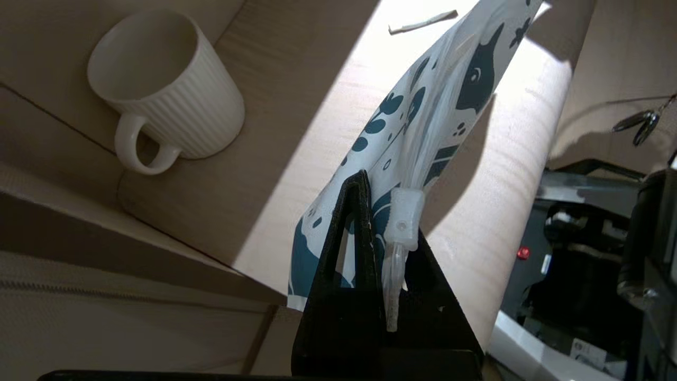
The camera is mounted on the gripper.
Determine whether the spot at pixel (194, 56) is positioned at a distance of less than 20 inches from the camera.
=> yes
Please report the distance between the lens and the spot at pixel (582, 88).
=> 43 inches
Find the distance between the spot at pixel (370, 30) and the spot at pixel (628, 105).
=> 43 inches
What's the 3D distance the spot at pixel (582, 88) to the spot at pixel (380, 88)?
=> 43 inches
Depth reading at the spot at pixel (380, 88)?
=> 13 inches
depth from camera for the spot at pixel (370, 30)
=> 14 inches
